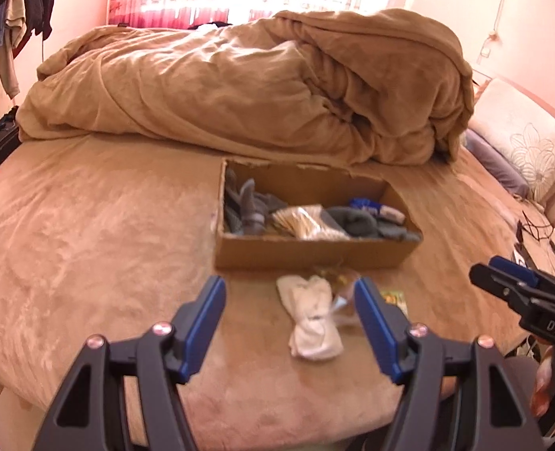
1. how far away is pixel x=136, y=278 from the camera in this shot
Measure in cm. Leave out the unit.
23.5
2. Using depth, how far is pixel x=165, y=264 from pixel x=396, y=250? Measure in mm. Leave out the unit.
275
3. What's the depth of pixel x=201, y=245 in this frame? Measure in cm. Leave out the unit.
28.4
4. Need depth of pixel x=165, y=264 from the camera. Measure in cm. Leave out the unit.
25.5
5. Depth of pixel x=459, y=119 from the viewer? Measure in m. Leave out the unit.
0.452
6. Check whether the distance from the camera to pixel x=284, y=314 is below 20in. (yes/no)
yes
